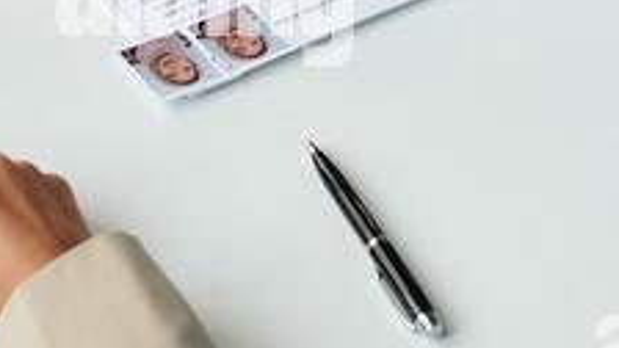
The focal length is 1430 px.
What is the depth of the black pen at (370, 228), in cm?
69.1
